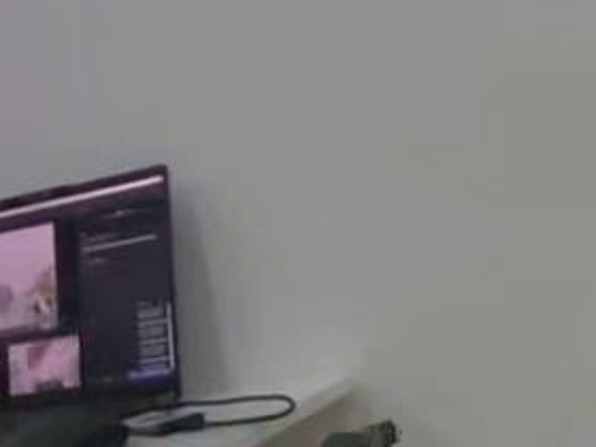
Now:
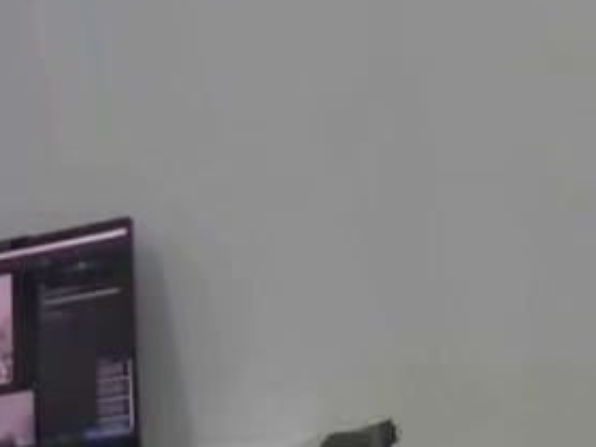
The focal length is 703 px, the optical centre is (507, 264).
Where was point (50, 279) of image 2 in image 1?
[90, 227]
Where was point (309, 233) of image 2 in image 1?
[339, 178]
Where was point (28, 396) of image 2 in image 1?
[73, 340]
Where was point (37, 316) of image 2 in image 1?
[78, 263]
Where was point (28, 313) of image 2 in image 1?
[71, 261]
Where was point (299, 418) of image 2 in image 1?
[332, 359]
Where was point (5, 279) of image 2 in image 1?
[47, 228]
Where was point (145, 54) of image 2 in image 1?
[175, 3]
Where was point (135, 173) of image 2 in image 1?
[168, 122]
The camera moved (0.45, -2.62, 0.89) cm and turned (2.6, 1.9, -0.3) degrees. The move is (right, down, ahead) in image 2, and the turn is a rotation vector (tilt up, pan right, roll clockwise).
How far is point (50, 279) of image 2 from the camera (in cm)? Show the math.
Match in image 1: (90, 227)
Lens distortion: too large to triangulate
Estimated depth ≈ 76.3 cm
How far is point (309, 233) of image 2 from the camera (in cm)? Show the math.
Match in image 1: (339, 178)
Lens distortion: small
With the camera's turn undone = (339, 178) rotated by (-2.6, -1.9, 0.3) degrees = (315, 209)
Disparity in y = 209 - 233 = -24 px
Pixels from centre = 209 - 264 = -55 px
Depth = (focal length × move down - pixels from centre × move ahead) / disparity = (703 × (-2.62) - (-55) × 0.89) / (-24) = (-1841.86 - (-48.95)) / (-24) = -1792.91 / (-24) = 74.7 cm
